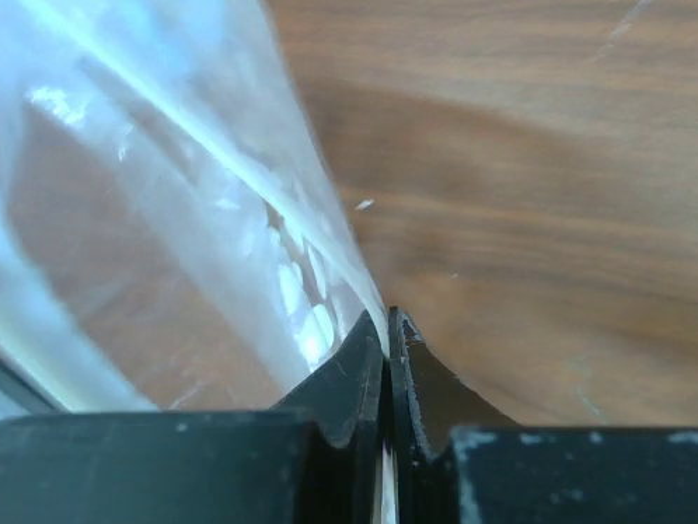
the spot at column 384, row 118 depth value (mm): 304
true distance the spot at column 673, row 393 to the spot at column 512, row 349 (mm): 73
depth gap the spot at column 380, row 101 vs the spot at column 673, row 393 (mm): 81
